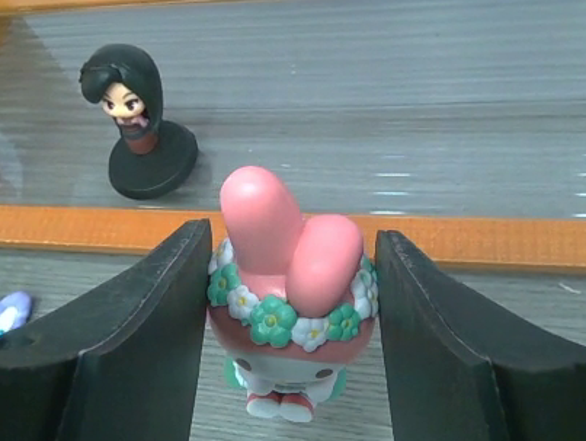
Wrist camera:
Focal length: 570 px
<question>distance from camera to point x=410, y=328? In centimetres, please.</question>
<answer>10.2 centimetres.</answer>
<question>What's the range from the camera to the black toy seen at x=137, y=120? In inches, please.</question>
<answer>10.6 inches.</answer>
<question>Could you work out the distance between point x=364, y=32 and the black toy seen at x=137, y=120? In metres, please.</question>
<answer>0.137 metres.</answer>
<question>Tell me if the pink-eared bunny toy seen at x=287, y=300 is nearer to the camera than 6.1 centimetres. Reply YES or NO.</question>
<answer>NO.</answer>
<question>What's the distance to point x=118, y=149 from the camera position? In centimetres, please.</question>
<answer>28.8 centimetres.</answer>
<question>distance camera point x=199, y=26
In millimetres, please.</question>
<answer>342 millimetres.</answer>
